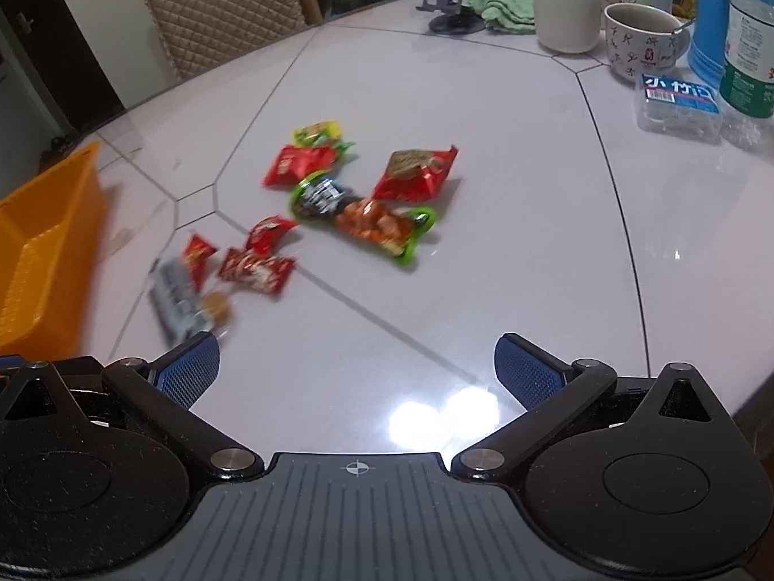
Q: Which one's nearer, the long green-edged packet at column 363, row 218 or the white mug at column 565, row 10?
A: The long green-edged packet
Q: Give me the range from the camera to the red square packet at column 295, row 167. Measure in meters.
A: Around 0.357 meters
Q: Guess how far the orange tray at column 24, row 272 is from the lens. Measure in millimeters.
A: Around 417 millimeters
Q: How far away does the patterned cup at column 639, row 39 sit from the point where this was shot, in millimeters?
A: Around 311 millimeters
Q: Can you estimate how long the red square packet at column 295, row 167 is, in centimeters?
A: Around 7.0 centimeters
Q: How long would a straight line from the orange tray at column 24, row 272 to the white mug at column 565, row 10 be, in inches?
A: Around 28.1 inches
